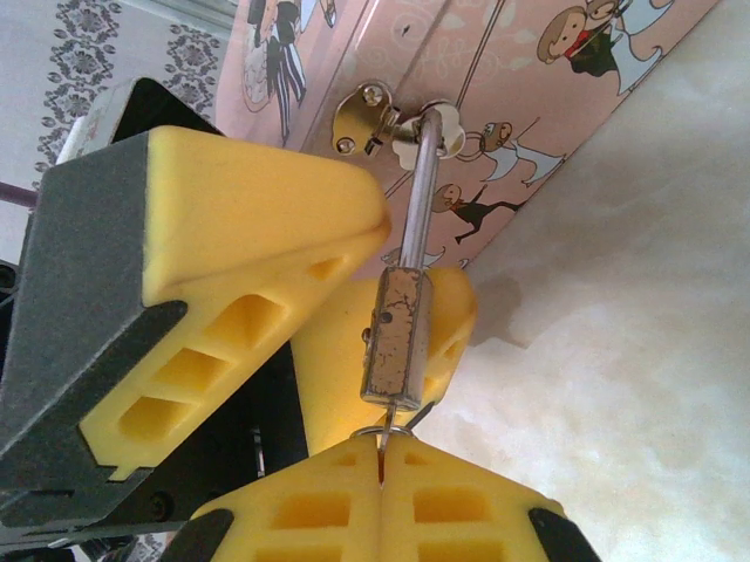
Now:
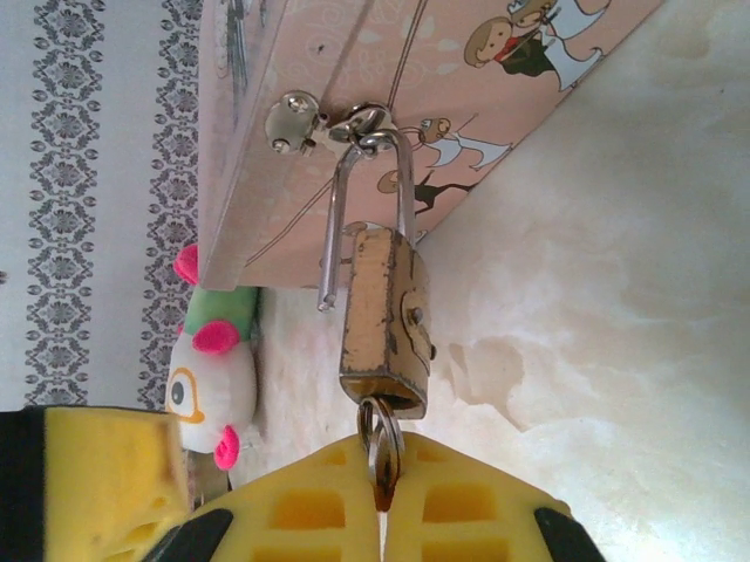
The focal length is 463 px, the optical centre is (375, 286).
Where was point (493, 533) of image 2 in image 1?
on the gripper
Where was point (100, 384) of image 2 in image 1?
hidden
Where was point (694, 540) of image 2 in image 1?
[686, 369]
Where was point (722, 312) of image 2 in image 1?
[675, 177]
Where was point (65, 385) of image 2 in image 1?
hidden
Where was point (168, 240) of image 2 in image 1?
hidden
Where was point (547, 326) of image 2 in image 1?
[538, 247]
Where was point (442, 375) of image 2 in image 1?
hidden
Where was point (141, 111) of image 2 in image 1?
hidden
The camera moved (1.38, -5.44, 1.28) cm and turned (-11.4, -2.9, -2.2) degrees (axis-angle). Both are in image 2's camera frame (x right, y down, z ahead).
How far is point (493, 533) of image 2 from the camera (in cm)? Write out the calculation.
Same point in image 1: it moves with the camera, so can't triangulate
Estimated depth ≈ 5.9 cm
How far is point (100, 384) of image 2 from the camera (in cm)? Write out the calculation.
Same point in image 1: hidden, so can't triangulate
Estimated depth ≈ 63.1 cm
